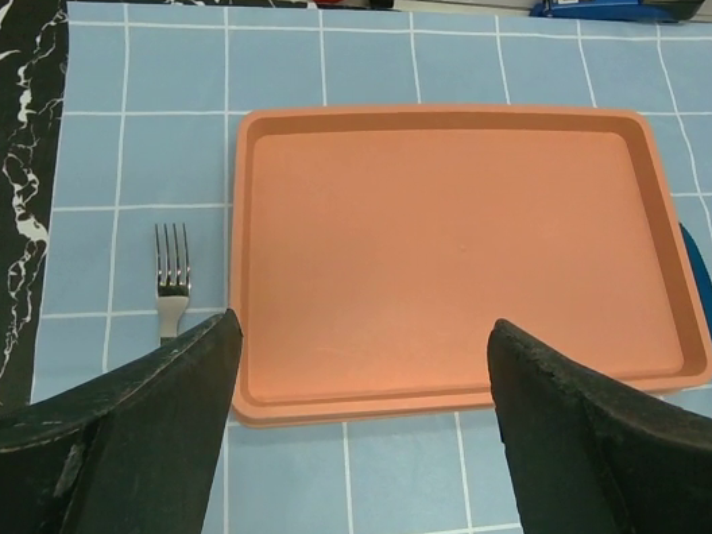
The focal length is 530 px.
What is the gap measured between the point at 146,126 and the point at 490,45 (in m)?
0.309

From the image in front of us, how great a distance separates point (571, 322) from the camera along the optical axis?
393 millimetres

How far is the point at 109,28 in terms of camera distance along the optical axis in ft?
1.459

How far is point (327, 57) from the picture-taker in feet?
1.503

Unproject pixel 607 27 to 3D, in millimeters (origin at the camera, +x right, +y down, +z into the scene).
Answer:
(241, -229, 496)

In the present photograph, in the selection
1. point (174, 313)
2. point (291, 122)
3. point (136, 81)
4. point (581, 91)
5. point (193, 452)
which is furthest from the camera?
point (581, 91)

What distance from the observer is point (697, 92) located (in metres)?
0.488

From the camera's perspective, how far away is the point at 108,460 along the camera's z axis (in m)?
0.079

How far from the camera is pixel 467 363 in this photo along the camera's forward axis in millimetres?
377

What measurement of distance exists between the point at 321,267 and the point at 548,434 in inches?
11.69

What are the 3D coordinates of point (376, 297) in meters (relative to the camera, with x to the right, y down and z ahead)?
(0.015, 0.022, 0.386)

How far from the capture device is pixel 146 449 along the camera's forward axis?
9.2 cm

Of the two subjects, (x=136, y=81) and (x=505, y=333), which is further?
(x=136, y=81)

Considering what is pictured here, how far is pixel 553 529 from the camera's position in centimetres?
9.7

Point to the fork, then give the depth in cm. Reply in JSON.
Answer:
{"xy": [171, 281], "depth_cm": 38.8}

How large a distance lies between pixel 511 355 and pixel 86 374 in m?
0.330

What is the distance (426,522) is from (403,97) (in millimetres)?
334

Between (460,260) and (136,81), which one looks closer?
(460,260)
